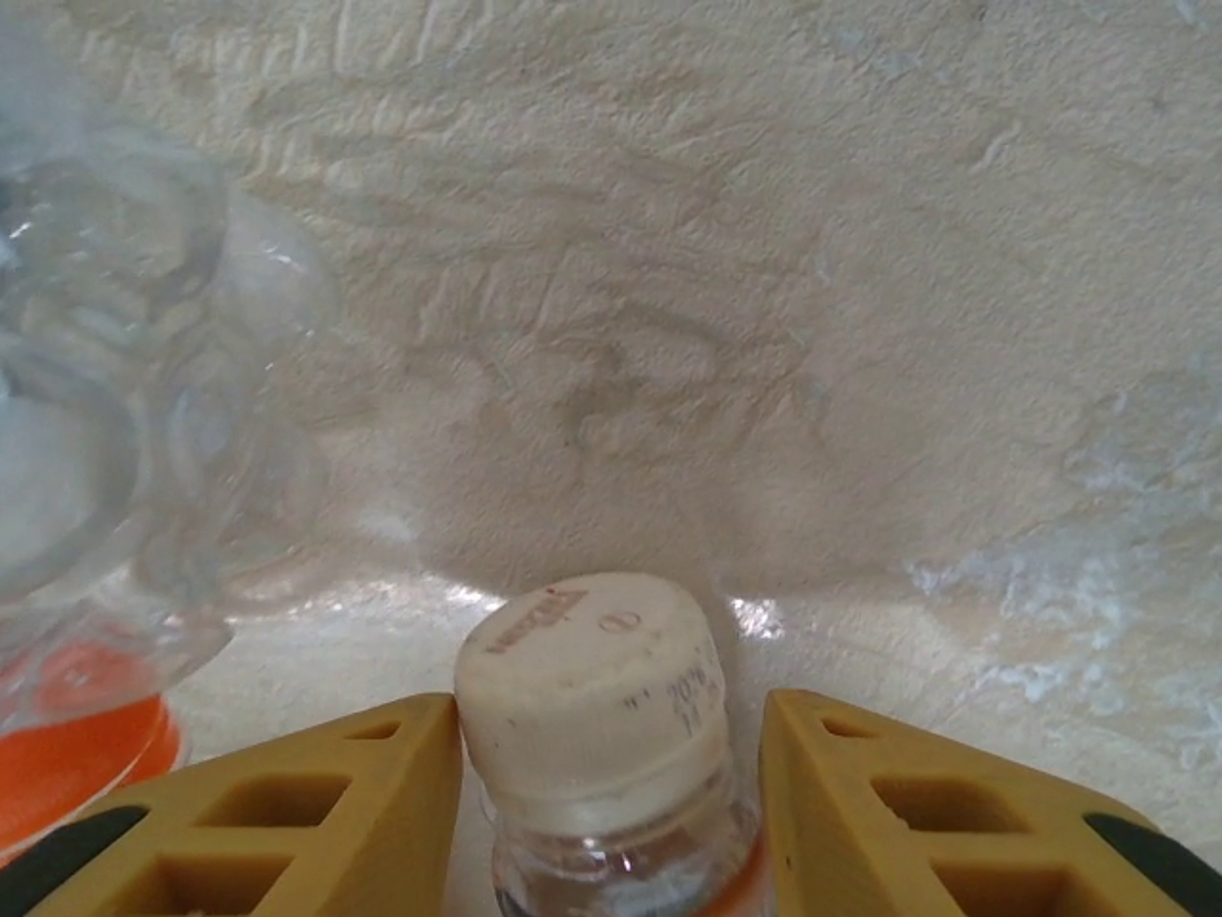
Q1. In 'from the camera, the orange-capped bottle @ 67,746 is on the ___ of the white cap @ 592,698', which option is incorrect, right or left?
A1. Right.

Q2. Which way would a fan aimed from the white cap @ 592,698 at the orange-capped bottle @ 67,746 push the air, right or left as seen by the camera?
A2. Left.

